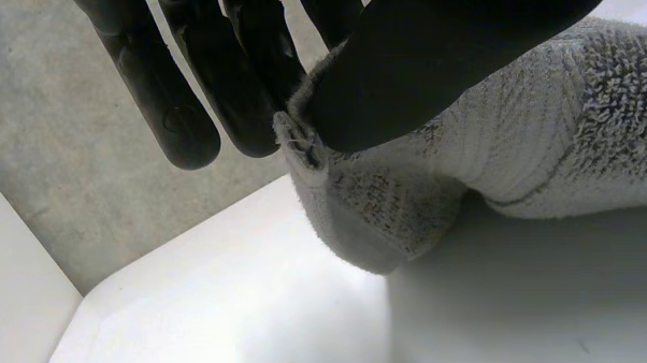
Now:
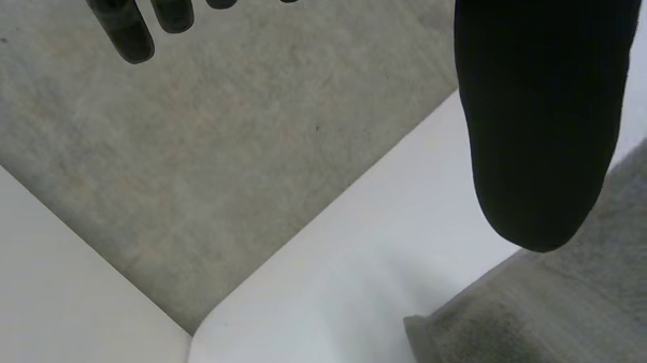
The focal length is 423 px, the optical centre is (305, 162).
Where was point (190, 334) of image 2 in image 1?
[82, 294]
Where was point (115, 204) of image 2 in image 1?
[33, 150]
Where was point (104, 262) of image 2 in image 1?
[8, 205]
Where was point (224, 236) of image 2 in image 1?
[138, 205]
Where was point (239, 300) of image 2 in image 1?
[138, 268]
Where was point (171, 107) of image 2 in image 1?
[113, 69]
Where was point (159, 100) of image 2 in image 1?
[103, 59]
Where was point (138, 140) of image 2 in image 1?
[72, 92]
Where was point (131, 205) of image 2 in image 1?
[50, 155]
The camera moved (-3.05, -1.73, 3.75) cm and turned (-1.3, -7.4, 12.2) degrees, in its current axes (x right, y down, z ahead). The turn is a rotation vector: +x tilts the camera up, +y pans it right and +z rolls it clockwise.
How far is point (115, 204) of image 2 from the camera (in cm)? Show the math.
In image 1: (33, 150)
Lens distortion: small
With the camera's turn undone = (33, 150) rotated by (1.3, 7.4, -12.2) degrees = (107, 190)
Disparity in y = 190 − 204 = -14 px
Pixels from centre = 190 − 162 = 28 px
Depth = (focal length × move down − pixels from centre × move ahead) ÷ disparity = (423 × (-1.73) − 28 × 3.75) ÷ (-14) = (-731.79 − 105) ÷ (-14) = -836.79 ÷ (-14) = 59.8 cm
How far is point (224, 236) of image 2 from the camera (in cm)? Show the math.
In image 1: (138, 205)
Lens distortion: small
With the camera's turn undone = (138, 205) rotated by (1.3, 7.4, -12.2) degrees = (210, 221)
Disparity in y = 221 − 236 = -15 px
Pixels from centre = 221 − 162 = 59 px
Depth = (focal length × move down − pixels from centre × move ahead) ÷ disparity = (423 × (-1.73) − 59 × 3.75) ÷ (-15) = (-731.79 − 221.25) ÷ (-15) = -953.04 ÷ (-15) = 63.5 cm
